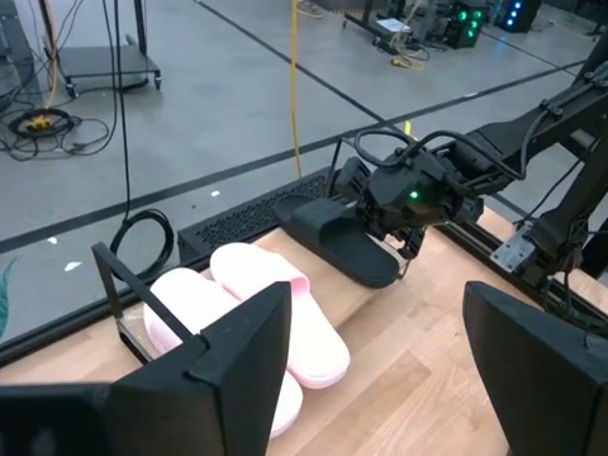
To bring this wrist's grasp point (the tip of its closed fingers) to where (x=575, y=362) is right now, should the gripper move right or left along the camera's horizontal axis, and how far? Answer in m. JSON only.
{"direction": "right", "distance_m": 0.022}

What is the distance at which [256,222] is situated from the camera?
3.807ft

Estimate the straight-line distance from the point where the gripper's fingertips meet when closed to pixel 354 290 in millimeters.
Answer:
531

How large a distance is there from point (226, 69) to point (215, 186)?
4.797 feet

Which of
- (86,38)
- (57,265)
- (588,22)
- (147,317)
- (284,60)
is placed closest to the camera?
(147,317)

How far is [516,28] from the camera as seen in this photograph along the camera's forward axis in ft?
16.604

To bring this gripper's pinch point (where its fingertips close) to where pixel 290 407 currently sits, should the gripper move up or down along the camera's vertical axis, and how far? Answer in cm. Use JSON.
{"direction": "down", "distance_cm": 17.7}

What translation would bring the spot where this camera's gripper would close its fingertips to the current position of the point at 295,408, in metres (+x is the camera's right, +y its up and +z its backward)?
(-0.029, -0.179, -0.345)

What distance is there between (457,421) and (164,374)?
0.586 metres

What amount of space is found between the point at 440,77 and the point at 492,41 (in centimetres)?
177.7

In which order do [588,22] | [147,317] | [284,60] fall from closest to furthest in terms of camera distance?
[147,317]
[284,60]
[588,22]

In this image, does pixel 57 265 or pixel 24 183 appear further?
pixel 24 183

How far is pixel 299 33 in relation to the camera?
4.097 m

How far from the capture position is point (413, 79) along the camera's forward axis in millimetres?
3741

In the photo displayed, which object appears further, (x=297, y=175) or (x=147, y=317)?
(x=297, y=175)

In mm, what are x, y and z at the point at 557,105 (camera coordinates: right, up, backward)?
(306, 148, -465)

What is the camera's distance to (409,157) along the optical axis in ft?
1.489

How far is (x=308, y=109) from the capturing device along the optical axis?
298.5 cm

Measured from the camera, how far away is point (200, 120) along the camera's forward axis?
8.622 ft

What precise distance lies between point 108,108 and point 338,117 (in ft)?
4.834

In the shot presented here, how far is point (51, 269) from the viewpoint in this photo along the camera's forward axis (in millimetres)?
1669

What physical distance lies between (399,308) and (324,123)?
2.357 meters

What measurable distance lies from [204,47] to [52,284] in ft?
8.227

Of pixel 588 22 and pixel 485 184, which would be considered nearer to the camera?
pixel 485 184

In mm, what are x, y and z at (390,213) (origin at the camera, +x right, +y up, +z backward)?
(117, 19, -539)

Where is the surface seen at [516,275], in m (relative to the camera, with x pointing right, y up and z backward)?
(0.406, -0.091, -0.745)

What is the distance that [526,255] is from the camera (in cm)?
74.4
